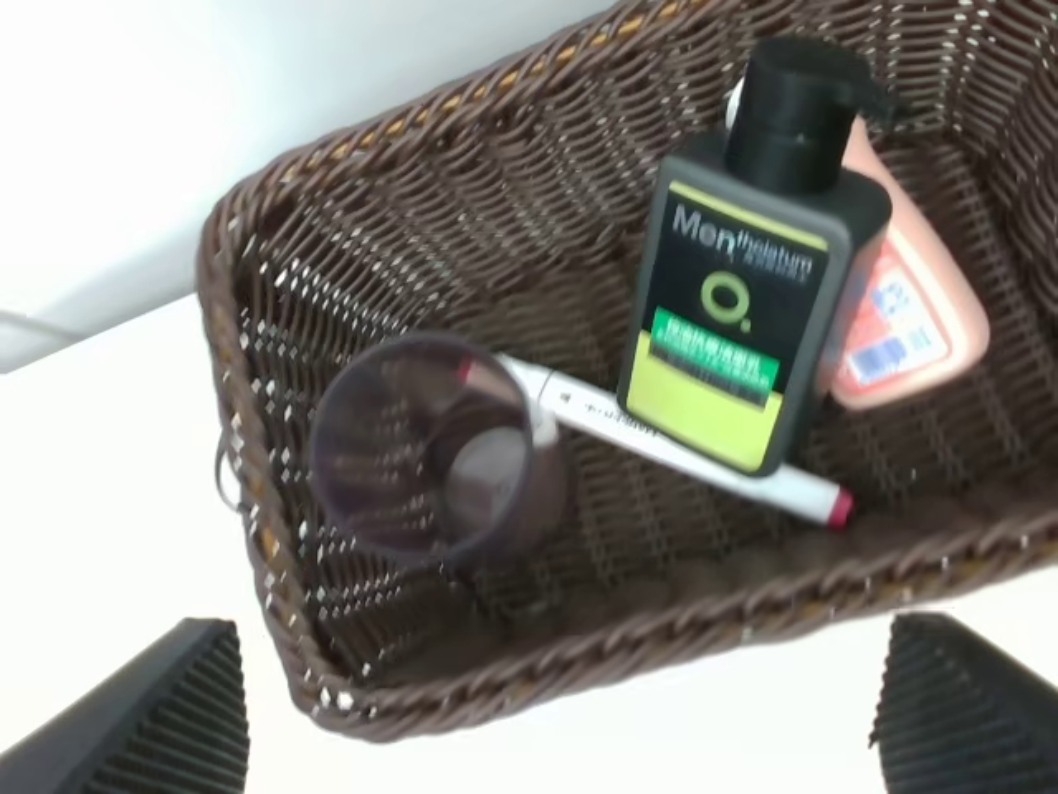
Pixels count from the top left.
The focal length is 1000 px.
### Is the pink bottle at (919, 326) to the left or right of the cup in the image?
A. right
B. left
A

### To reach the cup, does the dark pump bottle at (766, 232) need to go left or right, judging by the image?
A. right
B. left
B

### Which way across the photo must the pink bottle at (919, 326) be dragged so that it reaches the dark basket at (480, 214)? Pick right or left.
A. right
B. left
B

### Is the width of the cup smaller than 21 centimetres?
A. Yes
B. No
A

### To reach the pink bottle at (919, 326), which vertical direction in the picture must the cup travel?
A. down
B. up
B

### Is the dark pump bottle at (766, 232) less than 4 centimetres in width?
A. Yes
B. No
B

